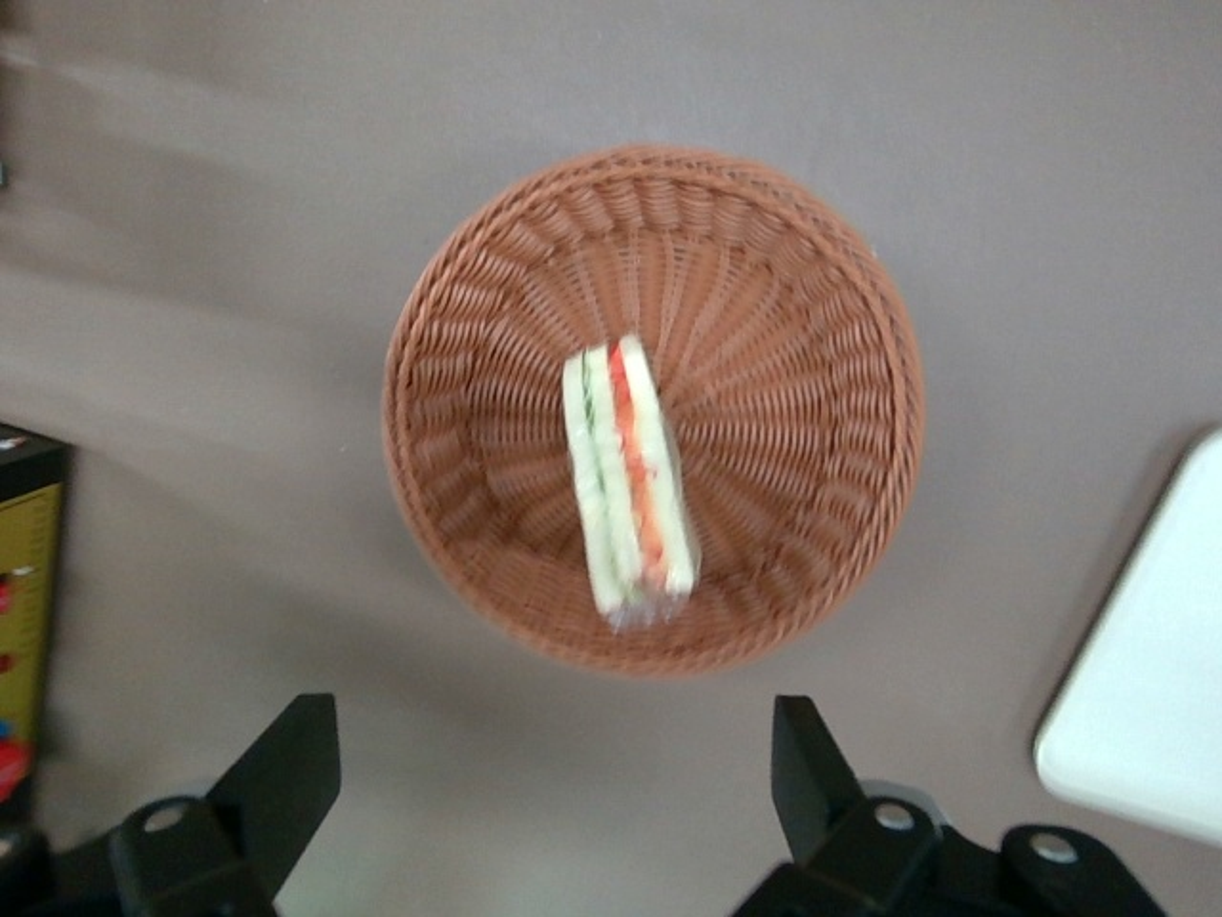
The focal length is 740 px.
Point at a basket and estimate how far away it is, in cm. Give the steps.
Pixel: (802, 308)
Endpoints: (384, 411), (923, 411)
Size in pixels = 923 - 384 = 539 px
True size: about 29.1 cm
Distance from the camera = focal length * true size / size in pixels = 740 * 29.1 / 539 = 40.0 cm
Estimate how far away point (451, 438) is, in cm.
44.3
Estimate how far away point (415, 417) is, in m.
0.418
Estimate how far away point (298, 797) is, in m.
0.130
